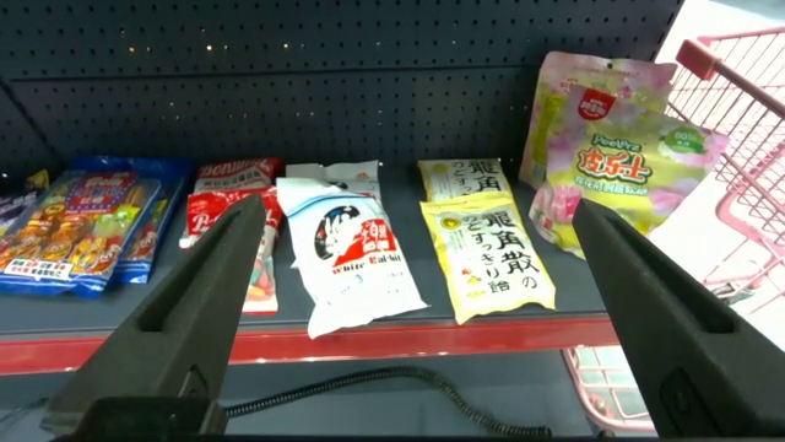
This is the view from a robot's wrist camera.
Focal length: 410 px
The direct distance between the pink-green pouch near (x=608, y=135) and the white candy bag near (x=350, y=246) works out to 12.6 in.
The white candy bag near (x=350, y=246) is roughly 4.6 in across.
